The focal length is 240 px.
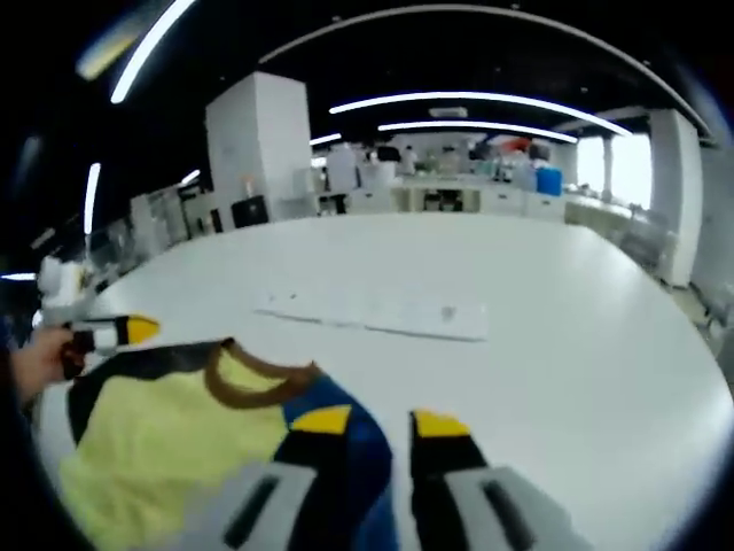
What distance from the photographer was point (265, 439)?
136 mm

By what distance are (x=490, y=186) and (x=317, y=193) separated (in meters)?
1.66

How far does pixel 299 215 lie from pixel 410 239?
2.62 m

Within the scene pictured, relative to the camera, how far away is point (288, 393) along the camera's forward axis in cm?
16.4

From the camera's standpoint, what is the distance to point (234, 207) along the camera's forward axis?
2216mm

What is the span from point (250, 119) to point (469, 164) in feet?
13.94

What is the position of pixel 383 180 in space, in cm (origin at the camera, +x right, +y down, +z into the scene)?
(7.9, -105.8, 202.0)

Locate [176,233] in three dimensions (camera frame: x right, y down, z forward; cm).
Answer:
(-454.0, -145.8, 400.0)

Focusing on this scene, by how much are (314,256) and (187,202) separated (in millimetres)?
5904

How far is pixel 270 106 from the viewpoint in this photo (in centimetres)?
202.5

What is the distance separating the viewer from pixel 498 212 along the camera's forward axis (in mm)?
1762

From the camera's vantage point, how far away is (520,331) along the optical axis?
20.7cm

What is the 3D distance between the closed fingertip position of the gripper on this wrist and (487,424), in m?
0.07

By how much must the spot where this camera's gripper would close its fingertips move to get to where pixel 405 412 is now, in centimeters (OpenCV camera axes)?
(1.0, 2.5, 2.8)

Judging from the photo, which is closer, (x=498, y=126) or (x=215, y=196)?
(x=215, y=196)

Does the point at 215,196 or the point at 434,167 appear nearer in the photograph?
the point at 215,196

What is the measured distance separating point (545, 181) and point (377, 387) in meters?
2.35

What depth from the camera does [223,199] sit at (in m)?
2.49

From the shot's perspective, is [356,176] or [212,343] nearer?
[212,343]

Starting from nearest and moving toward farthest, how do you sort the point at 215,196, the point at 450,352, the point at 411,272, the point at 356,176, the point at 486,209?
1. the point at 450,352
2. the point at 411,272
3. the point at 486,209
4. the point at 356,176
5. the point at 215,196

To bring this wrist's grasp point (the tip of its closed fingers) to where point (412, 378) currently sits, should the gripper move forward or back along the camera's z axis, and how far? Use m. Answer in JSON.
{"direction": "forward", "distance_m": 0.055}

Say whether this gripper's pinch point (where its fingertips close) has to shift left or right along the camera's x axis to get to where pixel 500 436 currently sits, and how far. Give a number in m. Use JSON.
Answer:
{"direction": "right", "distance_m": 0.071}

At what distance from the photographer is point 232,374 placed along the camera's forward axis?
194mm

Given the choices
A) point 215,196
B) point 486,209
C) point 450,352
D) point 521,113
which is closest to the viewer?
point 450,352

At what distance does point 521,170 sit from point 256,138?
2.87 meters

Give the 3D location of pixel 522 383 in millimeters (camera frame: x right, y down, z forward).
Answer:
(115, 67, 155)

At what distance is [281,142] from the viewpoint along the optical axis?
7.717ft
